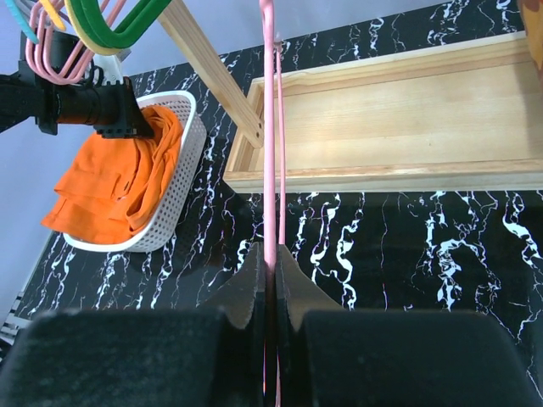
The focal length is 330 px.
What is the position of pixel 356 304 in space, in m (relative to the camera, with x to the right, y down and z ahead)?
(0.112, 0.133, 0.452)

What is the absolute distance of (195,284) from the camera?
0.568 m

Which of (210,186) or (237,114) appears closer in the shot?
(237,114)

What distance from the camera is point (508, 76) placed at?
506 mm

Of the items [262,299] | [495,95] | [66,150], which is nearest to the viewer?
[262,299]

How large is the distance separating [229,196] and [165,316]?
598 mm

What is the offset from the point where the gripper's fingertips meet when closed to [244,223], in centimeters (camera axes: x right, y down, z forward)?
(-5.1, 0.9, 43.6)

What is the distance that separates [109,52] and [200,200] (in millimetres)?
389

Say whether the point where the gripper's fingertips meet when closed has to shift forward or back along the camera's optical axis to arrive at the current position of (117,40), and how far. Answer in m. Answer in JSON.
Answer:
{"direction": "forward", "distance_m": 0.127}

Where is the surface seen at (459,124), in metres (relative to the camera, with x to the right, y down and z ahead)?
(0.282, -0.127, 0.504)

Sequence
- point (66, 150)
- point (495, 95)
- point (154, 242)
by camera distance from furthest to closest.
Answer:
point (66, 150) → point (154, 242) → point (495, 95)

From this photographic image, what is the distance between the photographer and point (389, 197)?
19.79 inches

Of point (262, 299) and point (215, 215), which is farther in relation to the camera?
point (215, 215)

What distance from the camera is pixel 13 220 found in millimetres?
799

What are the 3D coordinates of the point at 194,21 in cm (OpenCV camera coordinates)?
(-11.0, -25.5, 45.3)

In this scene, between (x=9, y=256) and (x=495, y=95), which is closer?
(x=495, y=95)

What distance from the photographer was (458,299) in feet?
1.338

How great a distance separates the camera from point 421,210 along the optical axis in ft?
1.557

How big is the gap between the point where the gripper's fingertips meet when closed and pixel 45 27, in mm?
301

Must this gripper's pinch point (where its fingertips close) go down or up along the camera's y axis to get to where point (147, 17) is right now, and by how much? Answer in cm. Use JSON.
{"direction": "up", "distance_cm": 18.3}

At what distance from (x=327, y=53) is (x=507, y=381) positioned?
755mm

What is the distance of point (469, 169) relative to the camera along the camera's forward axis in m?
0.423

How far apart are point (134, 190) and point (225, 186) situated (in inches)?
6.41

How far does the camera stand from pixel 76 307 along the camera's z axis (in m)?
0.654

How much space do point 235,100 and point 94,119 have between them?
0.219m

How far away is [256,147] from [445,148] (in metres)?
0.324

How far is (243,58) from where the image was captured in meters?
0.806
